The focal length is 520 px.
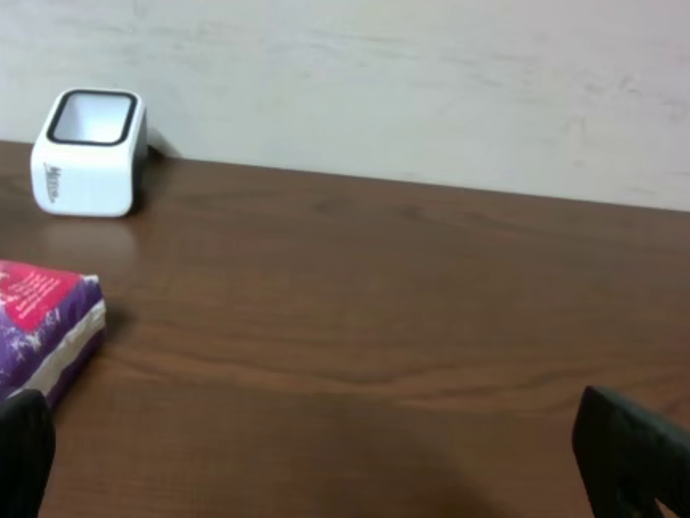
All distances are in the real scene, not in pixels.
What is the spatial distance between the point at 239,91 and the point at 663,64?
1.442 ft

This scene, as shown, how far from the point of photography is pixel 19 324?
257 mm

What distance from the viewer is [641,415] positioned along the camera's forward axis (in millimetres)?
84

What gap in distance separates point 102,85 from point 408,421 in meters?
0.479

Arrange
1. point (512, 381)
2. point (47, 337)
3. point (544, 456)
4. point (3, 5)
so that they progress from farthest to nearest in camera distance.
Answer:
point (3, 5), point (512, 381), point (544, 456), point (47, 337)

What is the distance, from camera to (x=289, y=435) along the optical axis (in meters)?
0.290

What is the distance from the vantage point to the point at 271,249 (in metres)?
0.453

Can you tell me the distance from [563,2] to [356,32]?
20.2cm

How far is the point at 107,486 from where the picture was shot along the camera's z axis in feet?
0.816

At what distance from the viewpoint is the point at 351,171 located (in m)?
0.604

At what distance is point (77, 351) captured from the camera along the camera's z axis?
0.950ft

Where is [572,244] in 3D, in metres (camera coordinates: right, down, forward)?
(0.222, -0.014, 0.523)

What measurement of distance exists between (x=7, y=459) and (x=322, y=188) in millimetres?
503

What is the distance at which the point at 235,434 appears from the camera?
0.939 ft

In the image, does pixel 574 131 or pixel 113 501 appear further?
pixel 574 131

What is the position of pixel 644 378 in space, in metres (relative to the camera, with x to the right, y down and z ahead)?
(0.203, 0.081, 0.368)

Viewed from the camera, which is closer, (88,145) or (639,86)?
(88,145)

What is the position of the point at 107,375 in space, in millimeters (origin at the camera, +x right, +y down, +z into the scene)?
(-146, 72, 308)

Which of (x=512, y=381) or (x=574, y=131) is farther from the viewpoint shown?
(x=574, y=131)

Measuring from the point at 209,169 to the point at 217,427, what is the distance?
1.190 feet

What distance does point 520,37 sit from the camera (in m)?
0.529

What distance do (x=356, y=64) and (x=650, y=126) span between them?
327 millimetres

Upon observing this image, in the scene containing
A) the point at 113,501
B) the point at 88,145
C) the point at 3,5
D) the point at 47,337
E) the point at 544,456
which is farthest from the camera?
the point at 3,5
